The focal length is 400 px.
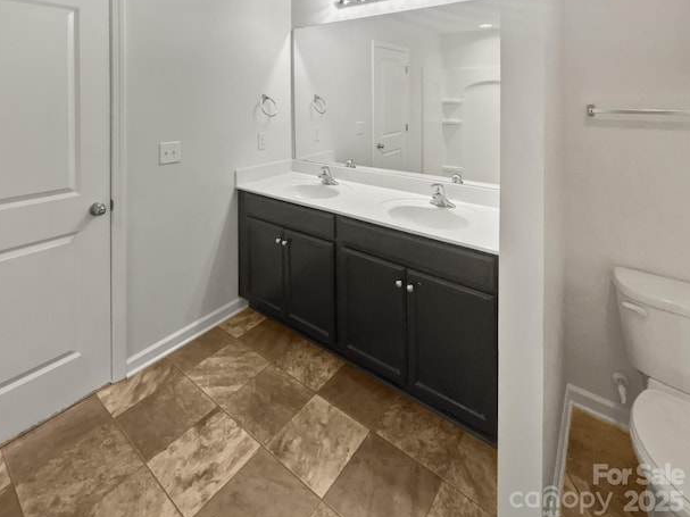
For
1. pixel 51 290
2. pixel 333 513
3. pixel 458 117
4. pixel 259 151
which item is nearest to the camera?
pixel 333 513

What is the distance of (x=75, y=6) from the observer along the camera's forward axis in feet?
5.27

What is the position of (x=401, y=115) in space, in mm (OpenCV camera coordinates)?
(326, -821, 2273)

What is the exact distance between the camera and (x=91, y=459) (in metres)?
1.59

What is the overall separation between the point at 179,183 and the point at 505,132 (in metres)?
1.79

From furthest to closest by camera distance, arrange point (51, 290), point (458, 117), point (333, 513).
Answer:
point (458, 117)
point (51, 290)
point (333, 513)

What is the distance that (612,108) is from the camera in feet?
4.87

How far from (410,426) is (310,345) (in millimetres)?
805

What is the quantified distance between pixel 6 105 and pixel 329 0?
1871mm

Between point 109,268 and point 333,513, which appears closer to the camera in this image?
point 333,513

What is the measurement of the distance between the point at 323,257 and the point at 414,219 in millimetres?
514

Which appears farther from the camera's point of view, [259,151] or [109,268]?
[259,151]

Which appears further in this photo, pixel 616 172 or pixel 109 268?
pixel 109 268

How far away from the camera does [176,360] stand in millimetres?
2222

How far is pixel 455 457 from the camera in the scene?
62.8 inches

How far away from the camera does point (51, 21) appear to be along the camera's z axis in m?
1.56

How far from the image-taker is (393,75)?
2.27 m

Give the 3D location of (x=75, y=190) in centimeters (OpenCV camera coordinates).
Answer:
(-118, -30, 175)

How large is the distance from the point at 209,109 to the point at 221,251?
0.85m

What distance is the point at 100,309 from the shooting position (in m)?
1.93

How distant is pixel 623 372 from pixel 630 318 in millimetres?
389

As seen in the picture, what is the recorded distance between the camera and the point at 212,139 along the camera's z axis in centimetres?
231

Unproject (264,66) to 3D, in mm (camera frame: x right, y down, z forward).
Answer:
(-518, -1234, 2551)
